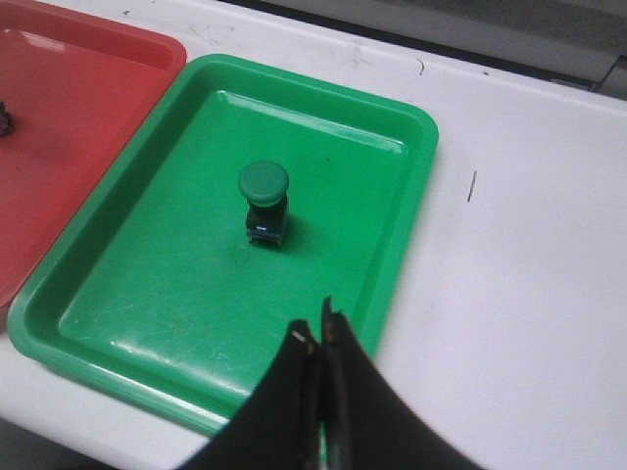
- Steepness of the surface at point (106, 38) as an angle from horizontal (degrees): 72 deg
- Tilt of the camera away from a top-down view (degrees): 30 deg
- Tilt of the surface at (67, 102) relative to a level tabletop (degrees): 0 deg
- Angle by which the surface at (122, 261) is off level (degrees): 0 deg
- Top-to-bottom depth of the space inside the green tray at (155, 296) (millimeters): 28 mm
